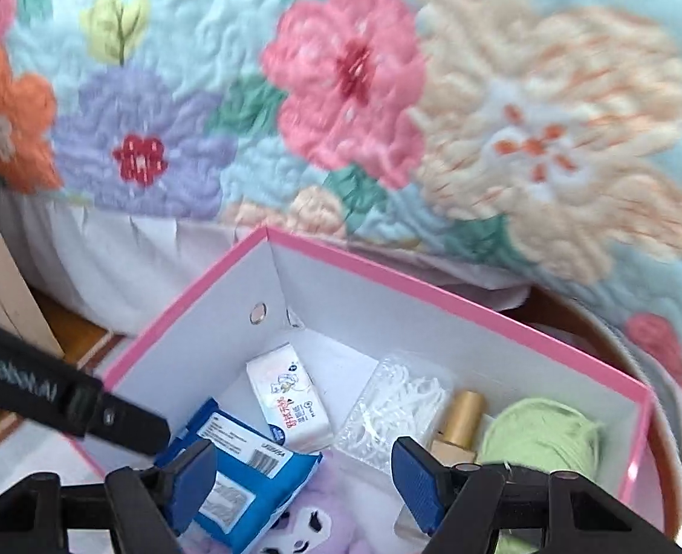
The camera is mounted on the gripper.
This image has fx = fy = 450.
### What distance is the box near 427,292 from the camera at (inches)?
10.6 inches

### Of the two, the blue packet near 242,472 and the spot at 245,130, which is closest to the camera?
the blue packet near 242,472

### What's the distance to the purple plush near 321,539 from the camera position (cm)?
22.8 centimeters

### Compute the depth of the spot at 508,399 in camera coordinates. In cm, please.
28.1 centimeters

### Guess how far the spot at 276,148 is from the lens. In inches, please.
12.9 inches

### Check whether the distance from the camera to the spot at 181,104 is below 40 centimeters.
yes

